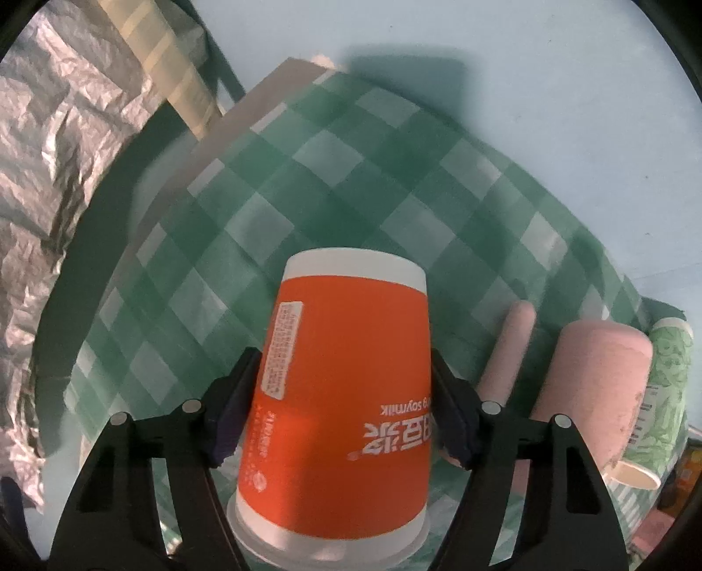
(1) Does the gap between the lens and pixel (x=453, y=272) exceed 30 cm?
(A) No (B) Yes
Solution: (A) No
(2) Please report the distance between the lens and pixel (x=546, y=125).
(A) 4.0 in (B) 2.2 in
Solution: (A) 4.0 in
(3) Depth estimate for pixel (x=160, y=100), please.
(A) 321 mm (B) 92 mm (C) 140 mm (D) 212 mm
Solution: (D) 212 mm
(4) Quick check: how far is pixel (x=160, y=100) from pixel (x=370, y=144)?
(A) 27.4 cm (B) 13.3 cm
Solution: (A) 27.4 cm
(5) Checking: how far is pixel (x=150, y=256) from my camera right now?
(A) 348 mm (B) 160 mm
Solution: (B) 160 mm
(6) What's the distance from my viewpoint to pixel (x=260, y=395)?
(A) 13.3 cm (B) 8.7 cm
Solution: (B) 8.7 cm
